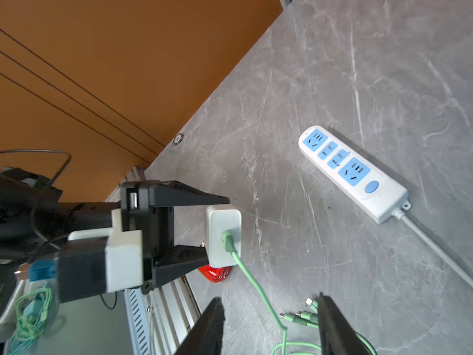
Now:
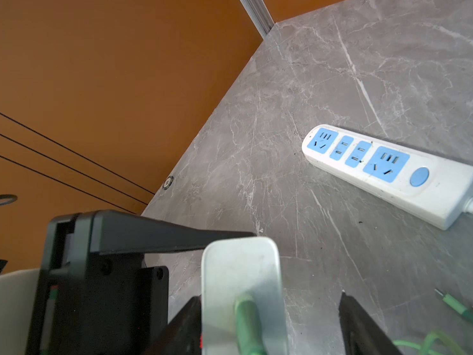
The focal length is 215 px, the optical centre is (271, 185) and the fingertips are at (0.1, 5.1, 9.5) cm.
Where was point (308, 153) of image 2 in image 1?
[302, 148]
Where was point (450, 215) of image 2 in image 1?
[381, 216]
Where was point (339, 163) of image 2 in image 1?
[323, 162]
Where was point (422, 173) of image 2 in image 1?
[374, 184]
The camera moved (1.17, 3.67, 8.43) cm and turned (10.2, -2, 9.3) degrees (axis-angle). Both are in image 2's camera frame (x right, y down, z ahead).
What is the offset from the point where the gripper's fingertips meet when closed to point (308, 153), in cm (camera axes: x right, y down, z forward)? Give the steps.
In image 1: (302, 148)
Lens distortion: small
Without the rotation = (302, 148) rotated by (-10.2, 2, -9.3) degrees = (306, 181)
Disparity in y = 181 - 153 = 28 px
Pixels from centre = 181 - 185 = -4 px
Depth = (focal length × move down - pixels from centre × move ahead) / disparity = (215 × 3.67 - (-4) × 8.43) / 28 = (789.05 - (-33.72)) / 28 = 822.77 / 28 = 29.4 cm
Right of the camera ≈ 5.0 cm
Down from the camera ≈ -4.1 cm
Offset = (right, down, depth) - fingertips = (5.0, -4.1, 29.4) - (0.1, 5.1, 9.5) = (4.9, -9.2, 19.9) cm
Between the fingers? no
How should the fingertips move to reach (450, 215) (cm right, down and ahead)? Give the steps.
In image 1: (381, 216)
Lens distortion: small
Without the rotation = (381, 216) rotated by (-10.2, 2, -9.3) degrees = (402, 237)
Disparity in x = 402 - 450 = -48 px
Pixels from centre = 402 - 271 = 131 px
Depth = (focal length × move right - pixels from centre × move ahead) / disparity = (215 × 1.17 - 131 × 8.43) / (-48) = (251.55 - 1104.33) / (-48) = -852.78 / (-48) = 17.8 cm
Right of the camera ≈ 14.9 cm
Down from the camera ≈ 2.3 cm
Offset = (right, down, depth) - fingertips = (14.9, 2.3, 17.8) - (0.1, 5.1, 9.5) = (14.8, -2.8, 8.3) cm
Between the fingers? no
